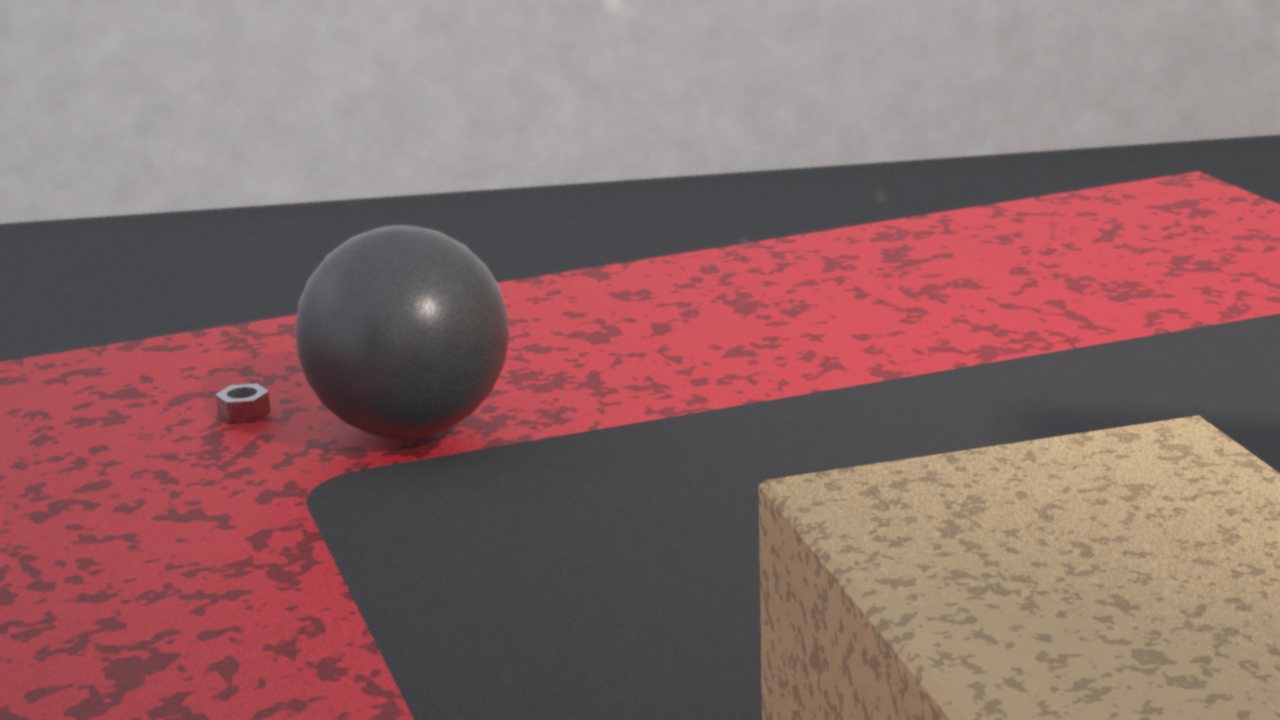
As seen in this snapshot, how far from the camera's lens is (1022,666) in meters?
0.191

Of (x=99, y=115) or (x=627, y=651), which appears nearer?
(x=627, y=651)

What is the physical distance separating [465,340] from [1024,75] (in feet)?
11.064

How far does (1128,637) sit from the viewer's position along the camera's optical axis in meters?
0.196

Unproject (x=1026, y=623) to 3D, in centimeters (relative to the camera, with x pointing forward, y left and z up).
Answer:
(19.9, -3.7, -2.5)

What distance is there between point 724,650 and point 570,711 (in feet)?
0.100

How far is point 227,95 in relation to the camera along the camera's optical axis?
11.491ft

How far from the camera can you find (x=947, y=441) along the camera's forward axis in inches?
16.55

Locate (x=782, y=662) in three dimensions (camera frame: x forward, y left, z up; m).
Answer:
(0.232, -0.016, -0.033)

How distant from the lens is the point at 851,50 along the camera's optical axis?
3.615m

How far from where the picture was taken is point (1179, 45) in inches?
145.26

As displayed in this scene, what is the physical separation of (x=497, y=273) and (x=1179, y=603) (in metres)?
3.011

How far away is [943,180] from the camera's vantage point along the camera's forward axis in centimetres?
357.7

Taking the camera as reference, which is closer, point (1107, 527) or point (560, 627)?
point (1107, 527)

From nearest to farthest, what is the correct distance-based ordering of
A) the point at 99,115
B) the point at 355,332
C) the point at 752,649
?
the point at 752,649 → the point at 355,332 → the point at 99,115

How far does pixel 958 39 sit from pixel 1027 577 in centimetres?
351.1

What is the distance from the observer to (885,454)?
416mm
